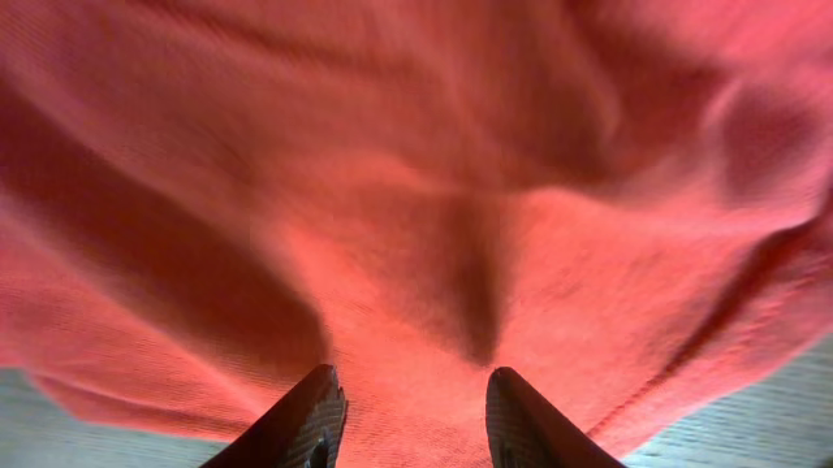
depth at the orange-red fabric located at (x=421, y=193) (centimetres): 8.1
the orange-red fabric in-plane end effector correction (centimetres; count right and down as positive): +0.2, -4.4
